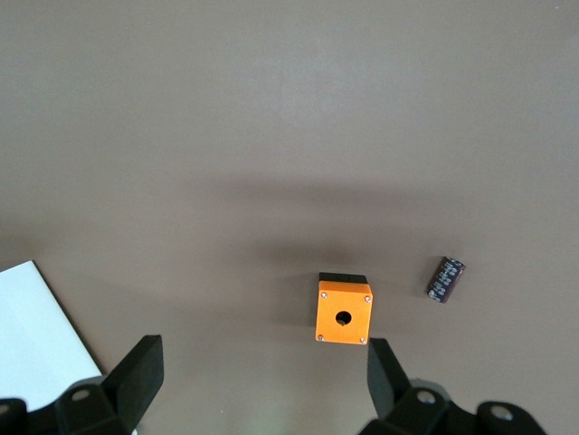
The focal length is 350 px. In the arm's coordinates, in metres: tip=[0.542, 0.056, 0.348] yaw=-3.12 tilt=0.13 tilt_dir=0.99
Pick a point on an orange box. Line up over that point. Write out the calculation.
Orange box: pixel (345, 294)
Spot straight below the gripper: (299, 206)
Offset right in the image ≈ 0.063 m
Offset up in the image ≈ -0.108 m
Image right, in the arm's axes = (cos(yaw), sin(yaw)) = (cos(-3.12), sin(-3.12)) = (-1.000, -0.022)
Image up, in the arm's axes = (-sin(yaw), cos(yaw)) = (0.022, -1.000)
Move = offset right × image right + offset up × image up = 0.063 × (-1.000, -0.022) + (-0.108) × (0.022, -1.000) = (-0.065, 0.107) m
Goal = tip + move = (0.542, 0.056) + (-0.065, 0.107) = (0.477, 0.163) m
Length of the move = √((-0.065)² + 0.107²) = 0.125 m
Lined up before moving (within 0.02 m)? 0.125 ≥ 0.02, so no
